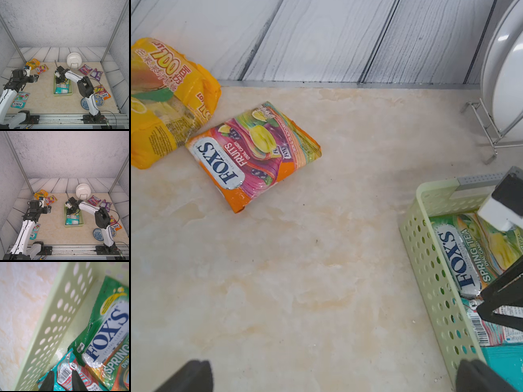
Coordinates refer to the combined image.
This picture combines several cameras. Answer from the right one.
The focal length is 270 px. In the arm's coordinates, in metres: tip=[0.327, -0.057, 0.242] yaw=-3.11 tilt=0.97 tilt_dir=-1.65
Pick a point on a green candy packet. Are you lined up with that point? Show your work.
Green candy packet: pixel (473, 251)
Where the gripper would land if lowered vertically: (295, 369)
Offset right in the image ≈ 0.232 m
Offset up in the image ≈ 0.130 m
Image right, in the arm's axes = (cos(yaw), sin(yaw)) = (cos(-3.11), sin(-3.11)) = (-1.000, -0.032)
Image up, in the arm's axes = (-sin(yaw), cos(yaw)) = (0.032, -1.000)
Move = offset right * image right + offset up * image up = 0.232 * (-1.000, -0.032) + 0.130 * (0.032, -1.000) = (-0.228, -0.137) m
Target = tip + move = (0.327, -0.057) + (-0.228, -0.137) = (0.099, -0.194) m
Distance to move = sqrt((-0.228)^2 + (-0.137)^2) = 0.266 m
Lined up (within 0.02 m)? 0.266 >= 0.02, so no
